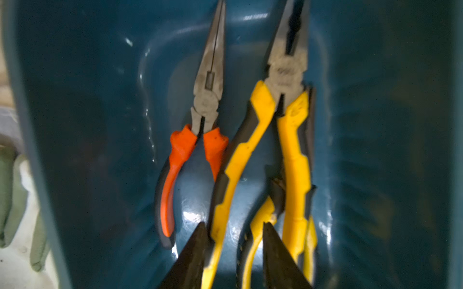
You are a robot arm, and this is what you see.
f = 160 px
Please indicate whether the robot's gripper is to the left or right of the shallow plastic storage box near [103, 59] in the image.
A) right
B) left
A)
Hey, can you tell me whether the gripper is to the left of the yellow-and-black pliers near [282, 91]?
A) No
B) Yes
B)
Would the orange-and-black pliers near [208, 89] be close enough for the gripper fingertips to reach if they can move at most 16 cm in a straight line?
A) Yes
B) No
A)
